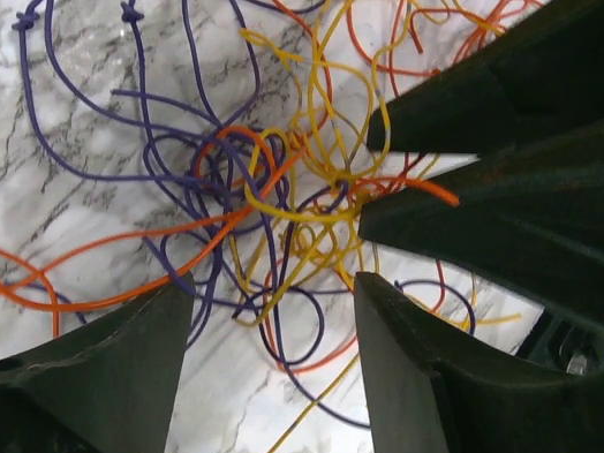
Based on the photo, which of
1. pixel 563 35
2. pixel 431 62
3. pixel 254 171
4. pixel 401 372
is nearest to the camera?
pixel 401 372

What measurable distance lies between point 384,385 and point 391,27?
0.189m

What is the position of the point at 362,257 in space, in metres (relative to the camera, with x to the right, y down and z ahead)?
(0.032, 0.016, 0.238)

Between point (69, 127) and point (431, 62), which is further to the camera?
point (431, 62)

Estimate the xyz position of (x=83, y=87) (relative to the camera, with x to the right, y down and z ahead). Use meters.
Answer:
(-0.077, -0.049, 0.157)

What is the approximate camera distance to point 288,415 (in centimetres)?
22.4

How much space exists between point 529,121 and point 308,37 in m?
0.107

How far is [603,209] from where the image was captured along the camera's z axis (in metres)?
0.106

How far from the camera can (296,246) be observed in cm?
21.2

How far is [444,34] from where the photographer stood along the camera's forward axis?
25.2cm

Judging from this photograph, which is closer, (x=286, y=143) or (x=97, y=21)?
(x=97, y=21)

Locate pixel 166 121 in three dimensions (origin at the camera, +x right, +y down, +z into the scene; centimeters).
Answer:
(-5.3, -4.1, 17.4)

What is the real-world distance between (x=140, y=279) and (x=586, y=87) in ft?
0.538

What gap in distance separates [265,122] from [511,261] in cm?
11.7

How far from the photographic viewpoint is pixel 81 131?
0.520 ft

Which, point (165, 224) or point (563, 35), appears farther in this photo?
point (165, 224)

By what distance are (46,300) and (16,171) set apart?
1.81 inches

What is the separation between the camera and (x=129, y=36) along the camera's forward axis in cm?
16.3

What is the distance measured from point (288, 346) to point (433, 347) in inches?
5.62

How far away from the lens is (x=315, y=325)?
0.227 metres

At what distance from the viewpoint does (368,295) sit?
125 millimetres

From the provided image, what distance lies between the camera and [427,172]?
0.255 metres

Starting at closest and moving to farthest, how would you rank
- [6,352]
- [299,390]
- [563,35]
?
1. [563,35]
2. [6,352]
3. [299,390]
